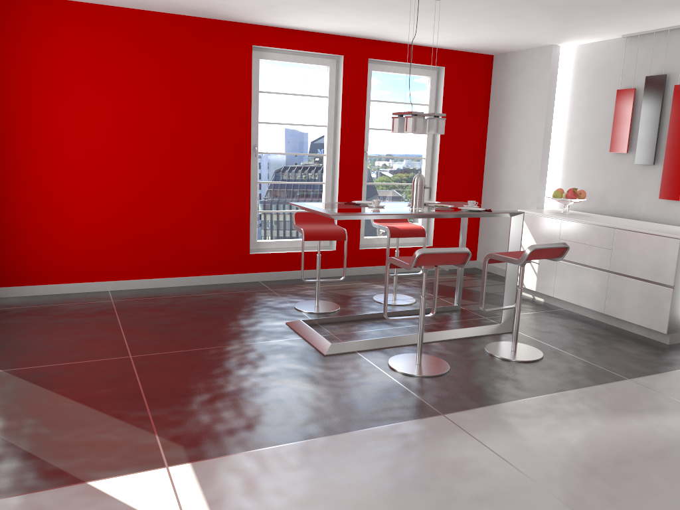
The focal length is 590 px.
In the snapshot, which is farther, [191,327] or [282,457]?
[191,327]

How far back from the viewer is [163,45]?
5.48 metres

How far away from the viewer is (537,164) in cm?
649

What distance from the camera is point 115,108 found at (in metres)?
5.41

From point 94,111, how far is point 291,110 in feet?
6.38

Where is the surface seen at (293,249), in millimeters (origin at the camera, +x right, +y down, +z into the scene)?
(-514, -63, 6554)

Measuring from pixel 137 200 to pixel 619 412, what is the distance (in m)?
4.43

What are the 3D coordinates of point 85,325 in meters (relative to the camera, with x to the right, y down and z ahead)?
(-1.98, 0.55, 4.59)

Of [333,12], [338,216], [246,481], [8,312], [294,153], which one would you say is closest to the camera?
[246,481]

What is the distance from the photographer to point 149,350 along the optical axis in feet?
13.5

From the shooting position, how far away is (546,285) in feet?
19.1

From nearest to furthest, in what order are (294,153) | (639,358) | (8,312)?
1. (639,358)
2. (8,312)
3. (294,153)

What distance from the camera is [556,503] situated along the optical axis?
2501 millimetres

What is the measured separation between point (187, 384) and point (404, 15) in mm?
3612

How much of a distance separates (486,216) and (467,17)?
184cm

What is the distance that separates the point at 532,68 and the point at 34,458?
5.99 m

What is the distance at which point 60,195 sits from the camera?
5.34 m

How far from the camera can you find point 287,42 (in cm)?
597

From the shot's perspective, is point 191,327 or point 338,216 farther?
point 191,327

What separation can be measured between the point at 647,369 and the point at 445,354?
55.4 inches

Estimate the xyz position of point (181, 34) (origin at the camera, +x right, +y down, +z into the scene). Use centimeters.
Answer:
(-149, -207, 553)

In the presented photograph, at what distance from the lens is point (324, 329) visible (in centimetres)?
473

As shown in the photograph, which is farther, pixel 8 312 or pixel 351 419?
pixel 8 312
